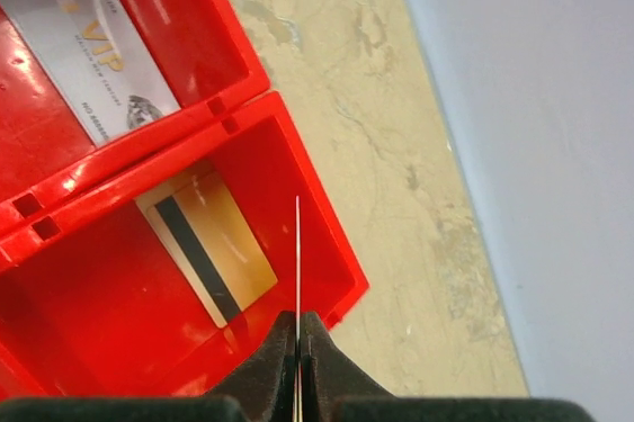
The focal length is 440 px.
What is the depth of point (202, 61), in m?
0.223
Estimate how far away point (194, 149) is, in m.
0.187
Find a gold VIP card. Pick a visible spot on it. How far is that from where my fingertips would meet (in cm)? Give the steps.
Where the fingertips would meet: pixel (298, 319), depth ≈ 15.0 cm
Gold VIP card: pixel (193, 213), depth ≈ 26.5 cm
Ahead = object depth − fingertip depth = 26.5 − 15.0 = 11.5 cm
Right of the fingertips ≈ -6.4 cm
Down from the fingertips ≈ -5.2 cm
Total distance = √(ahead² + right² + down²) = √(11.5² + (-6.4)² + (-5.2)²) = 14.2 cm
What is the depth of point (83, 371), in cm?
23.1
